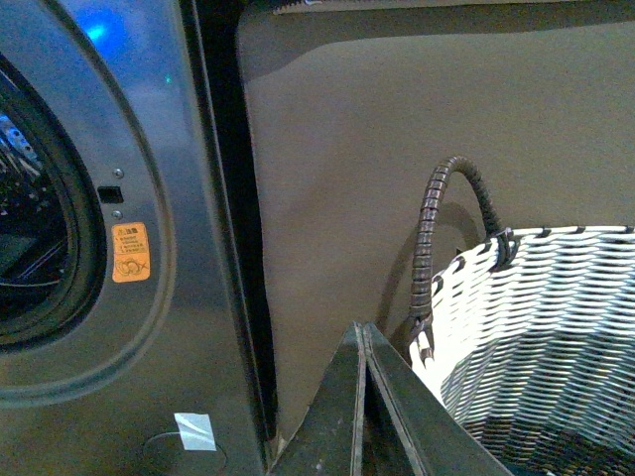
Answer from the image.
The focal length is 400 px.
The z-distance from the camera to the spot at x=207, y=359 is 415 mm.
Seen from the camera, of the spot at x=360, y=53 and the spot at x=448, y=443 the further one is the spot at x=360, y=53.
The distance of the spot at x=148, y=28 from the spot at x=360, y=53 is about 144 mm.
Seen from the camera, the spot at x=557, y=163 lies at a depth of 313 mm.
